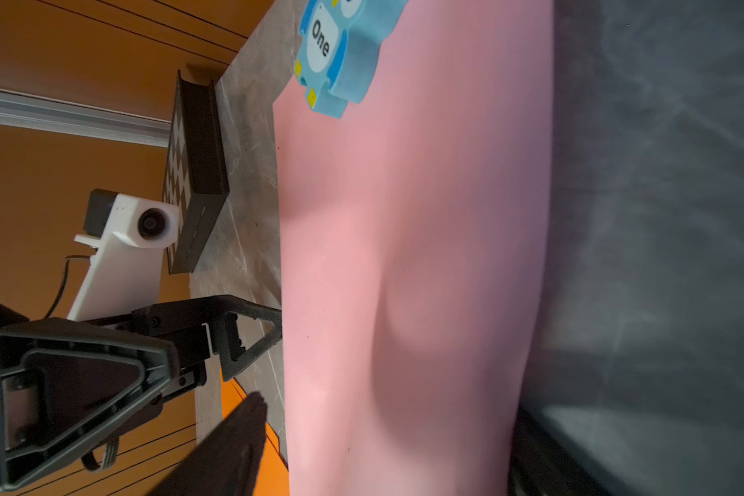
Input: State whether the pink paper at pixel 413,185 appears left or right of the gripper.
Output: right
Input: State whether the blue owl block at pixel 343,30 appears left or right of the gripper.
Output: left
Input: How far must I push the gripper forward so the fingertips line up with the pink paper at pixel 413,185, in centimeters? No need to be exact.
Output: approx. 5 centimeters
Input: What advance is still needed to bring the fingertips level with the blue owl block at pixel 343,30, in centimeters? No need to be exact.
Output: approx. 9 centimeters
